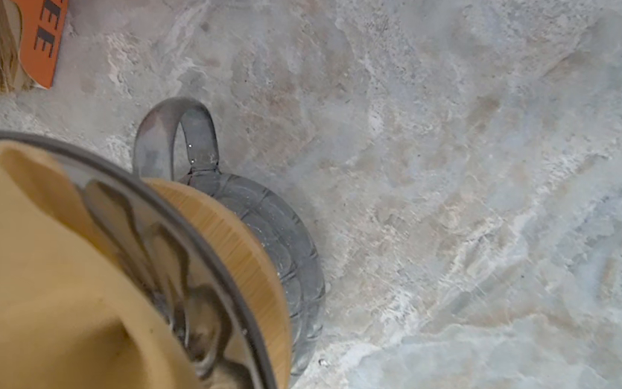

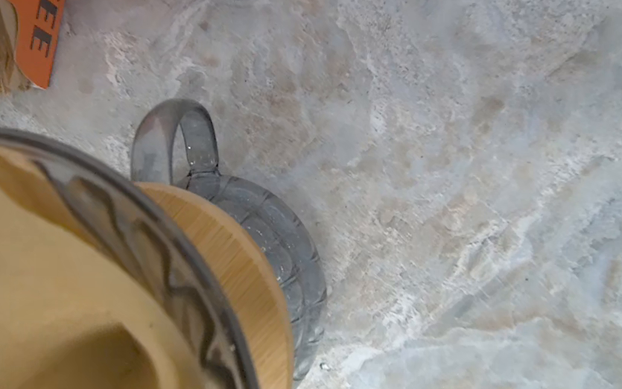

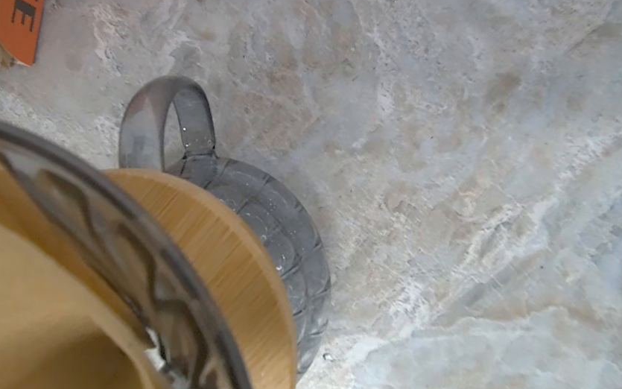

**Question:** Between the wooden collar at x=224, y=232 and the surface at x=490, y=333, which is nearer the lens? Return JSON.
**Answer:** {"result": "wooden collar at x=224, y=232"}

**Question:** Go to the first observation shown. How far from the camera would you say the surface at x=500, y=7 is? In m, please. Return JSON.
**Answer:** {"result_m": 0.245}

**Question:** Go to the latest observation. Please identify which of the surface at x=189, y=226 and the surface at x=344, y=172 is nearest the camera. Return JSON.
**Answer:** {"result": "surface at x=189, y=226"}

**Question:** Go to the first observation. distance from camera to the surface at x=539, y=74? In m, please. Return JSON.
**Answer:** {"result_m": 0.244}

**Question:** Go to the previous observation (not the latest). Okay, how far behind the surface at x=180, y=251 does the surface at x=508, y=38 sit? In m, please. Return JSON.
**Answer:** {"result_m": 0.158}

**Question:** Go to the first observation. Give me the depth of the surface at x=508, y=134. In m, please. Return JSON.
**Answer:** {"result_m": 0.246}

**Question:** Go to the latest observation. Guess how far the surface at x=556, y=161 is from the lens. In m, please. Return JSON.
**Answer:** {"result_m": 0.228}

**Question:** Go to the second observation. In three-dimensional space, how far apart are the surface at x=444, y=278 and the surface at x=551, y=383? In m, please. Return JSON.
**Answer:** {"result_m": 0.066}

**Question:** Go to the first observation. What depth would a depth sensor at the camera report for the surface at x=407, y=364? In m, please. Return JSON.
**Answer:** {"result_m": 0.255}

